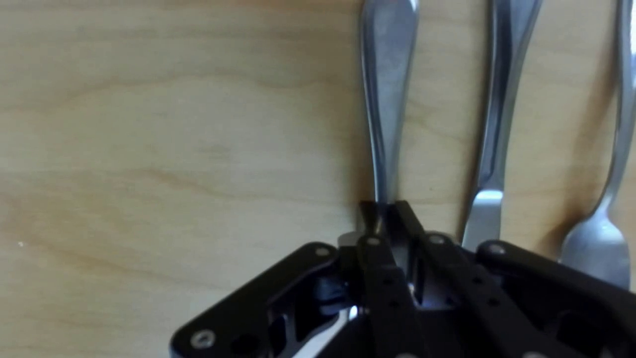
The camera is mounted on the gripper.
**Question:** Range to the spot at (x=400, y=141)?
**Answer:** That's 16.7 cm.

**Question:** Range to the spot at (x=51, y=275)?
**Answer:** That's 16.6 cm.

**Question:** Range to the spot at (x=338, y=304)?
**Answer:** That's 12.3 cm.

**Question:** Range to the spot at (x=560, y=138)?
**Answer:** That's 17.6 cm.

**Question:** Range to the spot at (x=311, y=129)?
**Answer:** That's 16.1 cm.

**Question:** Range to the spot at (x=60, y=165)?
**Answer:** That's 15.3 cm.

